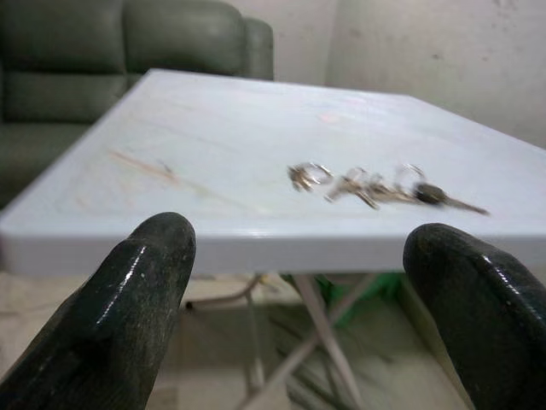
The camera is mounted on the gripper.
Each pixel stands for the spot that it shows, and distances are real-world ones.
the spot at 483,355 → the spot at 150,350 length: 7 centimetres.
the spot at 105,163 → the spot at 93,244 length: 14 centimetres.
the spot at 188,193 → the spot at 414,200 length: 24 centimetres.
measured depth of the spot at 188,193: 33 centimetres.
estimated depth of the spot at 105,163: 37 centimetres.
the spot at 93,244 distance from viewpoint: 26 centimetres.
